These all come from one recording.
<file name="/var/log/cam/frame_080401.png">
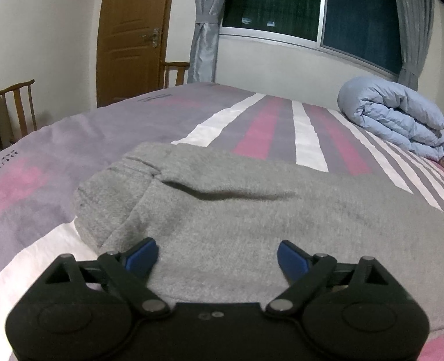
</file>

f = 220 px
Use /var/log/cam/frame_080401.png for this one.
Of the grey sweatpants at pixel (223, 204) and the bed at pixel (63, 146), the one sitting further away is the bed.
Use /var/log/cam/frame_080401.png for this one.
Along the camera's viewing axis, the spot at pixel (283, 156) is 34.4 cm out.
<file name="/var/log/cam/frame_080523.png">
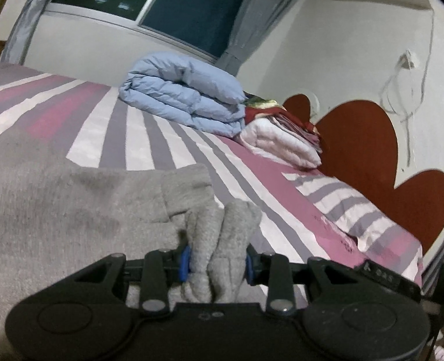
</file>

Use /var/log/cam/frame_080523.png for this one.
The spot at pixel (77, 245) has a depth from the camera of 14.1 cm.
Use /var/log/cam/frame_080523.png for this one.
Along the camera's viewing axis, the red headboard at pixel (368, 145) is 95.9 cm out.
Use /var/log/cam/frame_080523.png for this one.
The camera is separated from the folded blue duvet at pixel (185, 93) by 80.3 cm.
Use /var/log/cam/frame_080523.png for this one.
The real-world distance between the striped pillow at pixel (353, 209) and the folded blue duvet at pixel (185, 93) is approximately 76.5 cm.
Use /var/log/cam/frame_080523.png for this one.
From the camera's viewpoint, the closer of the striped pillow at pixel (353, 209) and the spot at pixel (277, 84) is the striped pillow at pixel (353, 209).
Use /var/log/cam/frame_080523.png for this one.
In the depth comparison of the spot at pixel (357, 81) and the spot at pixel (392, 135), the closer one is the spot at pixel (392, 135).
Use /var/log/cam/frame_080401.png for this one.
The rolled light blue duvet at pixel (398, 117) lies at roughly 66.1 cm from the camera.
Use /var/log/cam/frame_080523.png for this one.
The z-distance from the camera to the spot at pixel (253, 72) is 184.2 cm.
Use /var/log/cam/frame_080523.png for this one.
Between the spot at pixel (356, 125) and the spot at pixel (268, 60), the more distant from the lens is the spot at pixel (268, 60).
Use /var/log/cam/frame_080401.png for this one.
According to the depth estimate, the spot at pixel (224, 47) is 151.8 cm from the camera.
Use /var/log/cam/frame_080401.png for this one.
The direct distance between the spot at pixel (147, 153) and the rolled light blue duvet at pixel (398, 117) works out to 96.9 cm.
